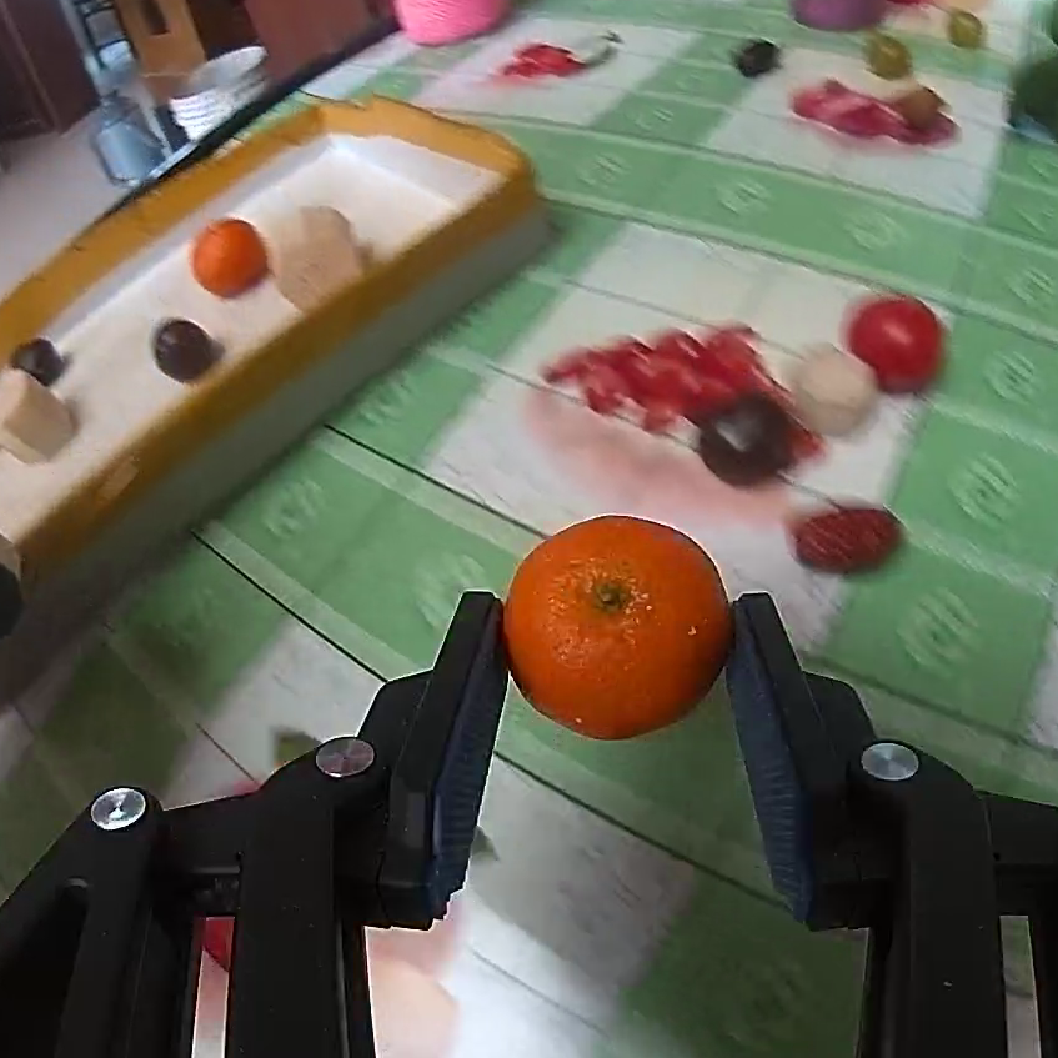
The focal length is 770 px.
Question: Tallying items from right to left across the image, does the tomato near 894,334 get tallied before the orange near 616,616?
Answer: yes

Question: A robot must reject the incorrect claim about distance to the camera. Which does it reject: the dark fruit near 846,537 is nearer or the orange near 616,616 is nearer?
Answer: the dark fruit is nearer

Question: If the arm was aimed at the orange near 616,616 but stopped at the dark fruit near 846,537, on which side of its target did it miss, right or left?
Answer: right

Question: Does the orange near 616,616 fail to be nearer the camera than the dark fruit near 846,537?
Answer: no

